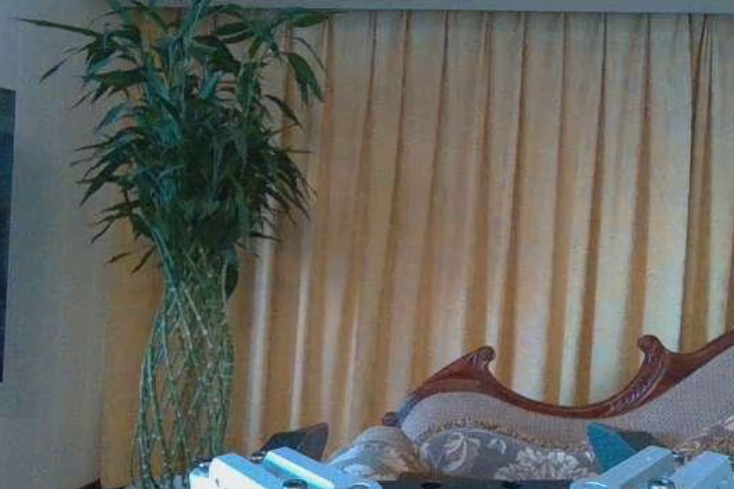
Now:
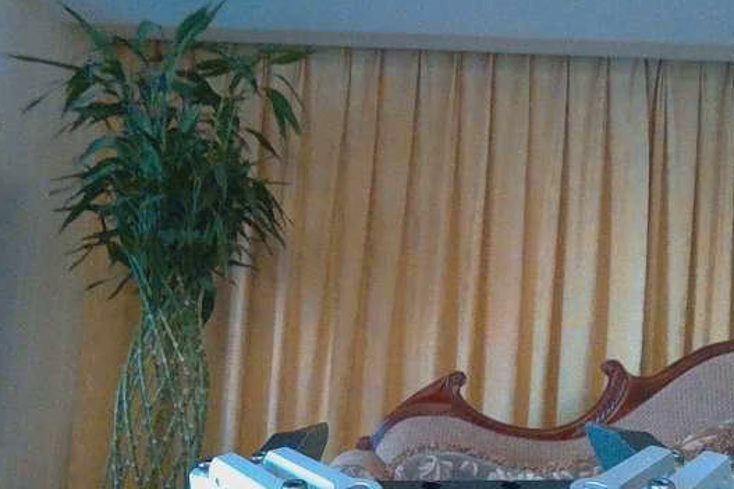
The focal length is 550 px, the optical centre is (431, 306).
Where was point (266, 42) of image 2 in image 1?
[289, 5]
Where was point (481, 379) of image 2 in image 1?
[511, 354]
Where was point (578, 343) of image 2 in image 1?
[612, 318]
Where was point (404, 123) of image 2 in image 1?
[431, 89]
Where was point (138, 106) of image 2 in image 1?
[157, 73]
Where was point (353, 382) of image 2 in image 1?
[379, 357]
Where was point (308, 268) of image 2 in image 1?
[333, 241]
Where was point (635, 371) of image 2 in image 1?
[674, 347]
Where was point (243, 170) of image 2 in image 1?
[263, 138]
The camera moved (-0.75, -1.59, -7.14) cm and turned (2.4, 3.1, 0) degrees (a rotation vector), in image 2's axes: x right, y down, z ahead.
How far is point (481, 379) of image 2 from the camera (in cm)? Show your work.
Match in image 1: (511, 354)
Lens distortion: small
Without the rotation = (511, 354) rotated by (-2.4, -3.1, 0) degrees = (481, 377)
Disparity in y = 377 - 379 = -2 px, too small to triangulate
Depth ~ 251.9 cm
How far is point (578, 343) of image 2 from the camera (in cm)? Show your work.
Match in image 1: (612, 318)
Lens distortion: small
Without the rotation = (612, 318) rotated by (-2.4, -3.1, 0) degrees = (580, 341)
Disparity in x = 580 - 578 = 2 px, too small to triangulate
Depth ~ 248.6 cm
